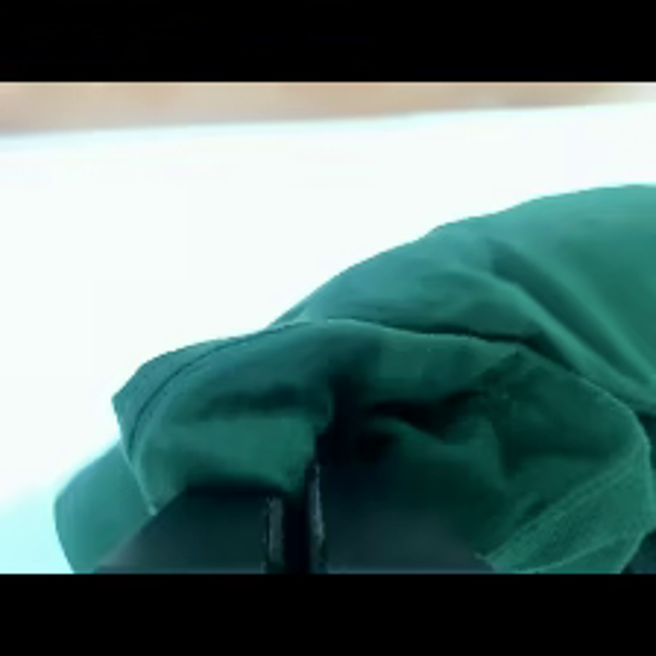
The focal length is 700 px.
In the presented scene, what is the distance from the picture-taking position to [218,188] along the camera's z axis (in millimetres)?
798

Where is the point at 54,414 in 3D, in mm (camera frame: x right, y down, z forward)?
(-207, 62, 580)

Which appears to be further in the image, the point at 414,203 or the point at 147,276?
the point at 414,203

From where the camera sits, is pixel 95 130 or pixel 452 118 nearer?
pixel 95 130

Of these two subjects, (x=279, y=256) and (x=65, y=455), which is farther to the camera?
(x=279, y=256)

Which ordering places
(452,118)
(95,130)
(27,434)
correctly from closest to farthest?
(27,434) → (95,130) → (452,118)

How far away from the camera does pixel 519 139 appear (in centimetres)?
114.1

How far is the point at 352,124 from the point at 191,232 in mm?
335

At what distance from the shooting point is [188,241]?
29.15 inches

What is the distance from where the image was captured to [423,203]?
947mm

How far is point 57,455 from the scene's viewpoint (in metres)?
0.56

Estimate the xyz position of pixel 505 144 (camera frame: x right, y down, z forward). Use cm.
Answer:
(31.6, -30.8, 111.3)

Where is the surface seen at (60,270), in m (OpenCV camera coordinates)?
(-0.229, -0.064, 0.655)

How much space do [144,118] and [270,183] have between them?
160mm

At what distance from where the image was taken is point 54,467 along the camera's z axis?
0.56m

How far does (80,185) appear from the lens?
71.8cm

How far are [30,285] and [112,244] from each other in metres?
0.10

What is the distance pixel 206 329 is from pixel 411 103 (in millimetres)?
547

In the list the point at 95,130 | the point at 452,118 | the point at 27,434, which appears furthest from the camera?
the point at 452,118

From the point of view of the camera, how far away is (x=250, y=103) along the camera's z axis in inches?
34.74

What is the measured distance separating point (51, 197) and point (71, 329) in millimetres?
153

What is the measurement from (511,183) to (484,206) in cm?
9.5

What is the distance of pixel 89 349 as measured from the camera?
62.5cm
